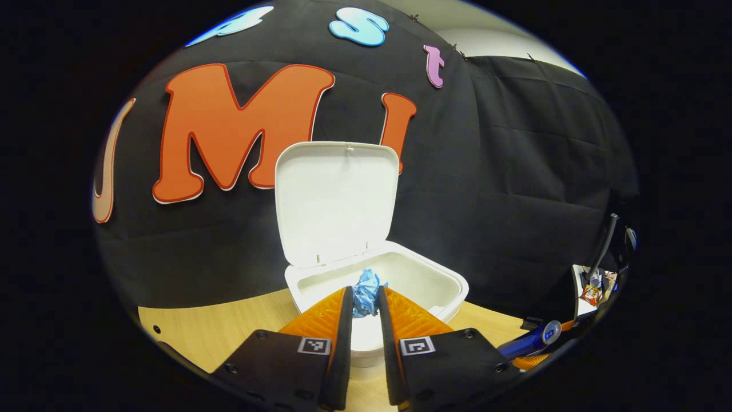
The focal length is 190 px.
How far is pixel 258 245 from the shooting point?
1.226ft

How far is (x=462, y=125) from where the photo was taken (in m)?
0.67

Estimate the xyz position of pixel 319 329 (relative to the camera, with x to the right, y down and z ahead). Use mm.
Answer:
(-24, 71, 75)

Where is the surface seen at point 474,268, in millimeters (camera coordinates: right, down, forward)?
(518, 311, 710)

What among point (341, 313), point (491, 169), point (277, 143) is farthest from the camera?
point (491, 169)

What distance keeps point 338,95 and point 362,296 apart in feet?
1.52

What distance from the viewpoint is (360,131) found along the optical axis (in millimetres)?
451

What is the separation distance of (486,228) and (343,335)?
0.83m

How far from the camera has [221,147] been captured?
0.24m

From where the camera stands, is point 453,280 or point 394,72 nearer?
point 453,280

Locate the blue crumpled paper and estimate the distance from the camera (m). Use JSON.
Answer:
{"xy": [366, 283], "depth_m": 0.143}

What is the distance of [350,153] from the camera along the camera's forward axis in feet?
0.83

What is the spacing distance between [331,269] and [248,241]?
0.761ft

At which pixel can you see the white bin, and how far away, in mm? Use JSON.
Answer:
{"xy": [452, 286], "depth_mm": 230}

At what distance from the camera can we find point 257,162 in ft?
1.03

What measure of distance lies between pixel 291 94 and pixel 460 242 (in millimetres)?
885

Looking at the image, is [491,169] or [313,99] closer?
[313,99]

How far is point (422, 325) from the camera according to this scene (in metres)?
0.08

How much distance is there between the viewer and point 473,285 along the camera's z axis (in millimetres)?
701

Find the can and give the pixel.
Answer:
(529, 342)
